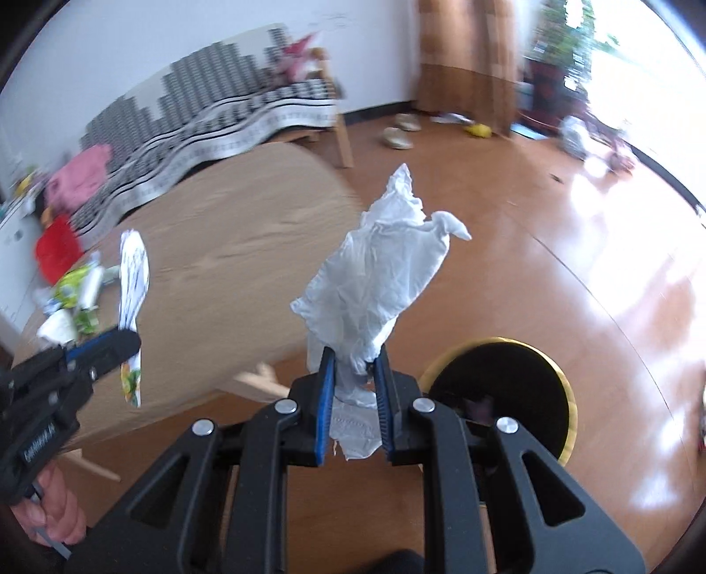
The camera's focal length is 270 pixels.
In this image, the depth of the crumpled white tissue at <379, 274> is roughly 3.7 inches.
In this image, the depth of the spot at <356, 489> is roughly 18.0 inches.
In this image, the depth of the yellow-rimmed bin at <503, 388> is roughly 16.8 inches.
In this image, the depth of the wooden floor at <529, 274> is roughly 28.0 inches.
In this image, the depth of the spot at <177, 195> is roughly 17.9 inches.
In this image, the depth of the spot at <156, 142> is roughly 41.6 inches.
